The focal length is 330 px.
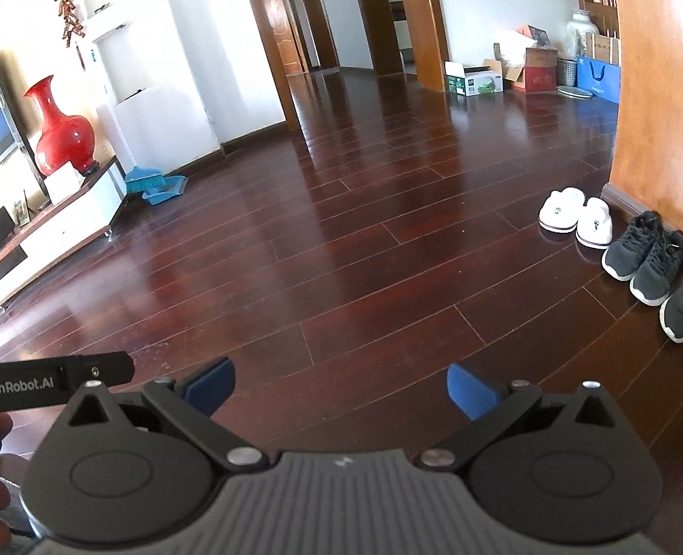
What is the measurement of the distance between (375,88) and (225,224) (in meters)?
1.850

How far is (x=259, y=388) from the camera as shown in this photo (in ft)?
1.873

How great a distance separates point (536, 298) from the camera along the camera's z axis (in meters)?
0.571

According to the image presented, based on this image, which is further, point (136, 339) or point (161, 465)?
point (136, 339)

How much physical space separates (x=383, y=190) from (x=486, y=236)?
373 mm

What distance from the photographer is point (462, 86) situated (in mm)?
1733

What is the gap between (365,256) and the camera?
77.2cm

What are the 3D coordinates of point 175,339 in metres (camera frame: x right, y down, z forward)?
(-0.404, 0.149, 0.710)

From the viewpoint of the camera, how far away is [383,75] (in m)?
2.679

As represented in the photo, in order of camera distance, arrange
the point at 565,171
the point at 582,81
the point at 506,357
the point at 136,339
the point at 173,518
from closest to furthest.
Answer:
the point at 173,518 → the point at 506,357 → the point at 136,339 → the point at 565,171 → the point at 582,81

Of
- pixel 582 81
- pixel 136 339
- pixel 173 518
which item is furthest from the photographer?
pixel 582 81

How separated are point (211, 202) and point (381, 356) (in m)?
1.010

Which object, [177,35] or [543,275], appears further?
[177,35]

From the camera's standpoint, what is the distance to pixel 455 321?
585 mm

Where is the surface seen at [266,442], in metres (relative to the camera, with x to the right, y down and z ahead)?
(-0.126, 0.276, 0.486)

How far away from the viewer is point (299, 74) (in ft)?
12.271

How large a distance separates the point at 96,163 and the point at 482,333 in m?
1.886

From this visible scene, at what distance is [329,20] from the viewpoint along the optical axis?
3070 mm

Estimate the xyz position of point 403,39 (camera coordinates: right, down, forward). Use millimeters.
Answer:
(629, -2415, 2618)

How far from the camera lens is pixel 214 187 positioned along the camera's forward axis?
1.358m

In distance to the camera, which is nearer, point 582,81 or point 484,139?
point 484,139

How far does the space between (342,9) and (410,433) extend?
12.745 ft

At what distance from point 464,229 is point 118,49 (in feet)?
6.222
